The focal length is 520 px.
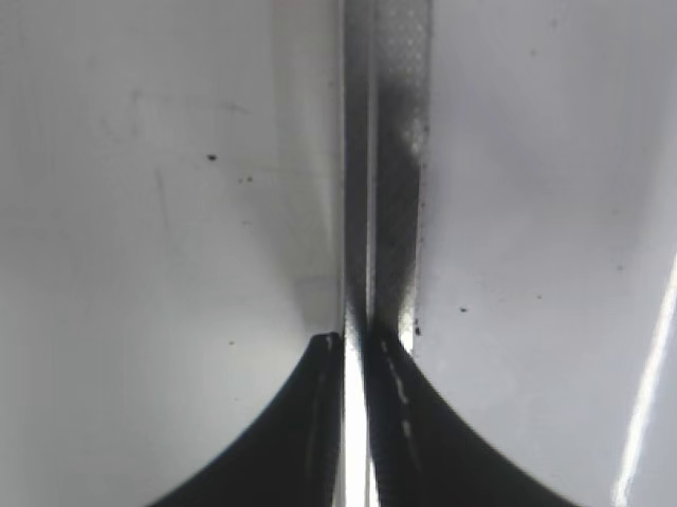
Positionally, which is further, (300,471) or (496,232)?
(496,232)

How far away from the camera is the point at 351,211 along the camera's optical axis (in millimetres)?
114

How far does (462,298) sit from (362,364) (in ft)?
0.095

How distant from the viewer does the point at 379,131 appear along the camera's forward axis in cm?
10.8

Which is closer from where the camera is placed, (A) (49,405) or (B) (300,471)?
(B) (300,471)

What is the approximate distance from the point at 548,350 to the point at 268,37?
0.097 metres

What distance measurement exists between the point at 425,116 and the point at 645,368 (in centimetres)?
8.6

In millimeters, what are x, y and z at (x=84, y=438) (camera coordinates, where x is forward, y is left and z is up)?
(131, 63, -51)

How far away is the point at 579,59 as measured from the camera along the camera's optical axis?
10.4 centimetres

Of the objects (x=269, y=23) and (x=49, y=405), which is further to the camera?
(x=49, y=405)

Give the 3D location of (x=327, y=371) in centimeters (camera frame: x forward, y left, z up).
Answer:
(9.7, 0.2, -2.5)

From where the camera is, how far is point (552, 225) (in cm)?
11.7

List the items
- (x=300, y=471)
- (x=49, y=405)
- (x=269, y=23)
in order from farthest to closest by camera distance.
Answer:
(x=49, y=405), (x=269, y=23), (x=300, y=471)

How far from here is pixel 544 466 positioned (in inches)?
5.58

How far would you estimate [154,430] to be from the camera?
0.131m

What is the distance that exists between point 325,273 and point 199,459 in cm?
6.1

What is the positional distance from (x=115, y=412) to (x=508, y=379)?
97 millimetres

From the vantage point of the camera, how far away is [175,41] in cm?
10.1

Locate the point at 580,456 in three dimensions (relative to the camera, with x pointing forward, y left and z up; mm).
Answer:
(141, -65, -59)

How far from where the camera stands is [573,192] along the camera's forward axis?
0.375ft

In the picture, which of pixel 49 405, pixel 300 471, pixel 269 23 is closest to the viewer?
pixel 300 471

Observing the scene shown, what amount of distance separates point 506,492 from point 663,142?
8.5cm

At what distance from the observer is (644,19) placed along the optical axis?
101mm
